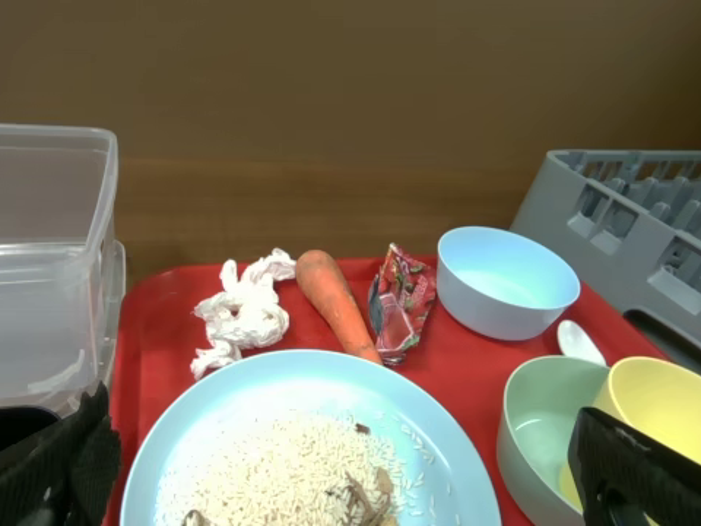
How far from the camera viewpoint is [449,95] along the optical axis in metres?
0.634

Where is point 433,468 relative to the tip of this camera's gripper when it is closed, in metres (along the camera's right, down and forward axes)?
(0.050, 0.085, 0.179)

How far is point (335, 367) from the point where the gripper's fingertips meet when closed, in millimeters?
218

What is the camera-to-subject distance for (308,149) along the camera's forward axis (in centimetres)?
62.0

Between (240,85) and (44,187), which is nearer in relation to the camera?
(44,187)

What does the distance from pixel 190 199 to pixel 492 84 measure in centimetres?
42.7

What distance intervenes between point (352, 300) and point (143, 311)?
15.3 cm

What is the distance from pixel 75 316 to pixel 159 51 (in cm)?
36.8

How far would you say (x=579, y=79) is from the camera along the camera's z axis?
0.680 meters

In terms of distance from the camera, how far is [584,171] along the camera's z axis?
0.545m

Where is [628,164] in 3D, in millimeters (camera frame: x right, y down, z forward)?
(331, -117, 565)

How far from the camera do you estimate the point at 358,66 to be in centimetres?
57.7

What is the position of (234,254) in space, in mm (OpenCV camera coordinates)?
(-106, -7, 432)

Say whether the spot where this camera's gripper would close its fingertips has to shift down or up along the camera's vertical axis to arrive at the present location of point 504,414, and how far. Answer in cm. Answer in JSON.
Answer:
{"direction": "down", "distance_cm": 4.9}

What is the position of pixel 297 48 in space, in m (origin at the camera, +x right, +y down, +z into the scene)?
(-0.062, -0.246, 0.544)

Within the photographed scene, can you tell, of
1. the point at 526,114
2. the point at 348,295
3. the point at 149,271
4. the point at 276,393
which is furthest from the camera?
the point at 526,114

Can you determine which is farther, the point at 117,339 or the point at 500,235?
the point at 500,235

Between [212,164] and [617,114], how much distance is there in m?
0.614

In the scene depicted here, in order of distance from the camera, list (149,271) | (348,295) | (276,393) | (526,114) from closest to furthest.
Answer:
(276,393), (348,295), (149,271), (526,114)

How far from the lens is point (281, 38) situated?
1.749 ft

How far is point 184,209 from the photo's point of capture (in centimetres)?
48.4

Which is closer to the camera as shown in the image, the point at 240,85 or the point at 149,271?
the point at 149,271

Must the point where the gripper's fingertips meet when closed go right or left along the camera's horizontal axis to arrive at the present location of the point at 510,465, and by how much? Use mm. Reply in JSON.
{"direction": "right", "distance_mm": 89}

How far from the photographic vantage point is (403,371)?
340 millimetres

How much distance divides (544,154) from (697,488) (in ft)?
2.456

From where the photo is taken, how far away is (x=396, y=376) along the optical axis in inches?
12.02
